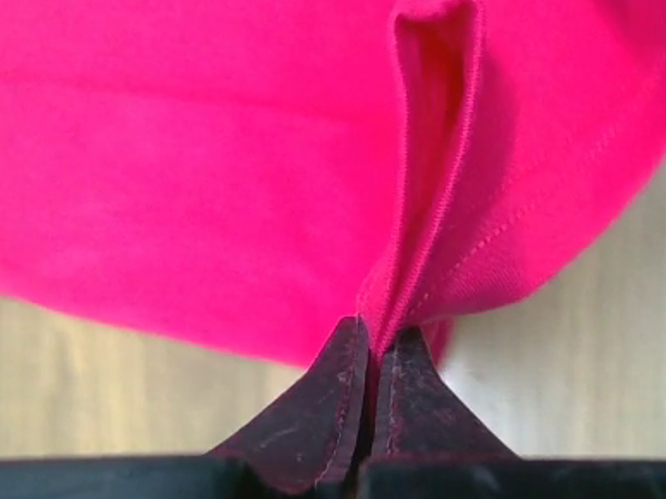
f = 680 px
The scene depth at point [315, 234] is 10.1 inches.
From the viewpoint of this photo, point [240, 288] is 10.5 inches away.
As far as I can tell, point [47, 448] is 11.9 inches from the camera.
